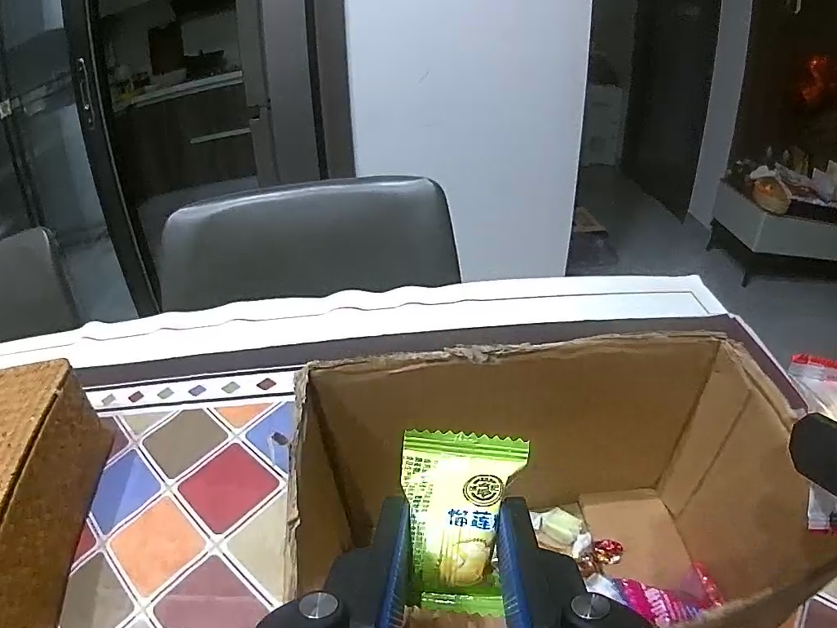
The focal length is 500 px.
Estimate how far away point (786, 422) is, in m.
0.21
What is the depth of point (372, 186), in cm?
55.4
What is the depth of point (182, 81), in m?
2.50
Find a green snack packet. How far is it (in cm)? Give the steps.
Pixel: (451, 476)
Edges: (450, 610), (467, 434)
Size in pixels = √((467 - 450)² + (610 - 434)²) = 177 px
Real size ≈ 4.4 cm
Distance from the camera = focal length × real size / size in pixels = 500 × 4.4 / 177 = 12.4 cm
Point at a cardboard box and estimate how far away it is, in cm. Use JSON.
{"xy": [664, 435], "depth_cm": 30.1}
